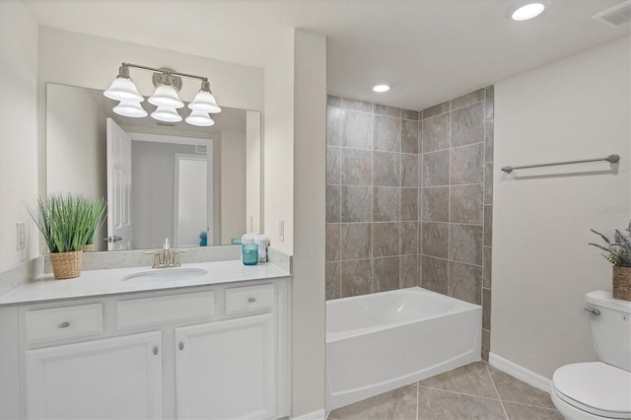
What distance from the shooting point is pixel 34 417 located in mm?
1367

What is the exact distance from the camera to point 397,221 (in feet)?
10.8

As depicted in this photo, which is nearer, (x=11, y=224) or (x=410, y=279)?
(x=11, y=224)

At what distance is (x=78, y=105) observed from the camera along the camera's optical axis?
1916mm

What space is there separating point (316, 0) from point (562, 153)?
1.90m

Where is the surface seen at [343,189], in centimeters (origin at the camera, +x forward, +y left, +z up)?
(300, -27, 19)

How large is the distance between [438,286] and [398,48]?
88.8 inches

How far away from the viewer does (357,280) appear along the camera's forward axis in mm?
3092

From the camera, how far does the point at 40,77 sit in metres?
1.82

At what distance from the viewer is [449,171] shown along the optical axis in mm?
3062

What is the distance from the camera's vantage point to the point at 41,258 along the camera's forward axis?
1803 mm

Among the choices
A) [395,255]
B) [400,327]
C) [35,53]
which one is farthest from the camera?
[395,255]

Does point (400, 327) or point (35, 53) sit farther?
point (400, 327)

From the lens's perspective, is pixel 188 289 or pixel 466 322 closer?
pixel 188 289

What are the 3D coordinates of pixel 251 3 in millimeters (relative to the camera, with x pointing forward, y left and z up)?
(1583, 317, 1028)

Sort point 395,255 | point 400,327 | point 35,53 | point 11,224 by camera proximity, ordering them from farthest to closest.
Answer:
point 395,255 > point 400,327 > point 35,53 > point 11,224

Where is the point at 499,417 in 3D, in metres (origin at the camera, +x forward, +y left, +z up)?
(2.00, -1.16, -1.31)

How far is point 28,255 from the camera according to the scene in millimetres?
1681

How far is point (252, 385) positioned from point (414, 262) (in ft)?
7.20

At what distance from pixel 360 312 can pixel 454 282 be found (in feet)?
3.07

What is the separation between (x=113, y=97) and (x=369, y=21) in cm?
150

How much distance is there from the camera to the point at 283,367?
6.07ft

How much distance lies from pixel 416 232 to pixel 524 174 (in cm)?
122
